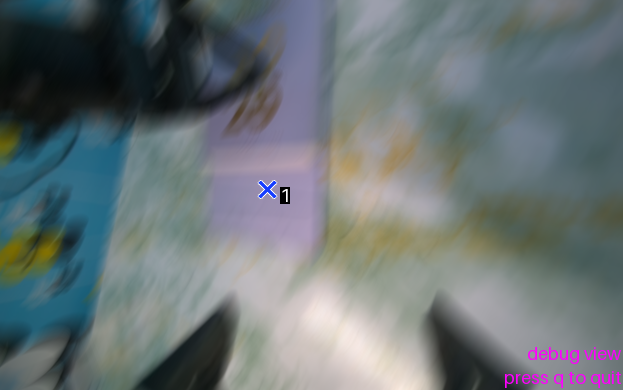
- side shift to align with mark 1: Left: 5.6 centimeters.
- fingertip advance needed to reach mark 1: 12.6 centimeters.
